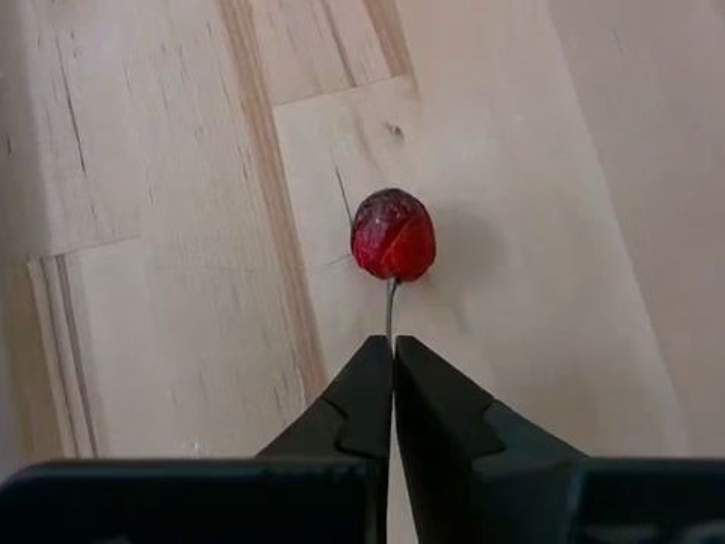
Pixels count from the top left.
Query: In this picture, how far from the camera is the spot at pixel (x=61, y=307)?
A. 468 millimetres
B. 252 millimetres
C. 136 millimetres
D. 73 millimetres
Result: C
Query: Between the spot at pixel (x=357, y=367) and the spot at pixel (x=195, y=396), which is further from where the shot was taken?
A. the spot at pixel (x=357, y=367)
B. the spot at pixel (x=195, y=396)
Result: B
Query: How far apart are the spot at pixel (x=562, y=378) and the spot at pixel (x=178, y=52) in real space, point to point?
A. 87 millimetres
B. 145 millimetres
Result: B
Query: How much distance separates the camera from the spot at pixel (x=178, y=52)?
A. 81 millimetres
B. 44 millimetres
C. 148 millimetres
D. 24 millimetres
Result: C
Query: Give the depth of the spot at pixel (x=6, y=74) relative to the camera.
A. 59 millimetres
B. 148 millimetres
C. 235 millimetres
D. 93 millimetres
Result: B
